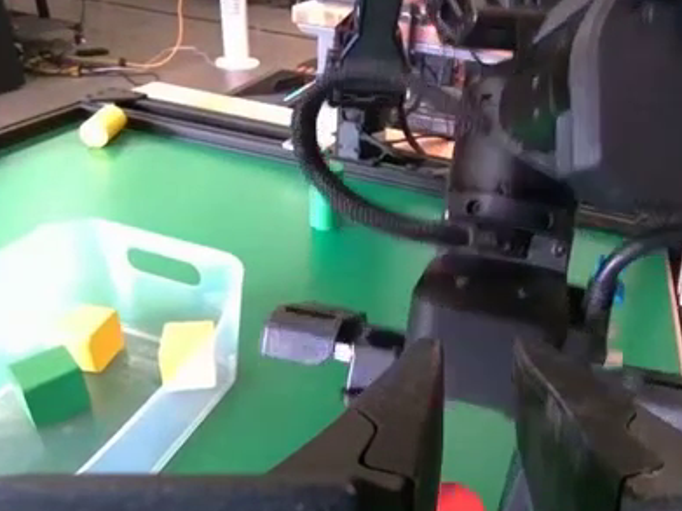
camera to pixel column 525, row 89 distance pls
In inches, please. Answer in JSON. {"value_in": 6.6}
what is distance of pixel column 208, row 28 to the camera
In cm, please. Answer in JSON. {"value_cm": 476.3}
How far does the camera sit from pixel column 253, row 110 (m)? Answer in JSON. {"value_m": 0.804}
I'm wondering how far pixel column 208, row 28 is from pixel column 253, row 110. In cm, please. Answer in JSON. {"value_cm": 437.4}
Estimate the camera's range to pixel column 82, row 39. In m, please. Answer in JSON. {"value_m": 4.287}
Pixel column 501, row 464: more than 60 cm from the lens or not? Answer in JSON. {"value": false}
